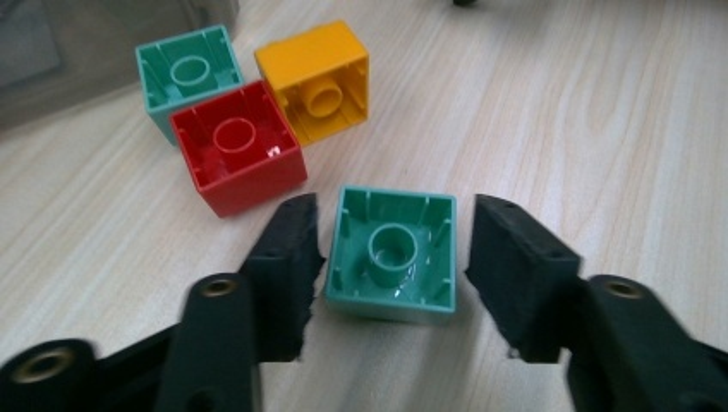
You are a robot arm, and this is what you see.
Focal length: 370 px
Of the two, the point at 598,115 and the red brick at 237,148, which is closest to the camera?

red brick at 237,148

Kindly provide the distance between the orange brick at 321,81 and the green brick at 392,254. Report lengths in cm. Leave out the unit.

6.0

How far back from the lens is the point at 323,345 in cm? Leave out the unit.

10.8

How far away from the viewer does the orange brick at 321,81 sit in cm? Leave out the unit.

12.1

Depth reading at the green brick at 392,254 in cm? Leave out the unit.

10.9

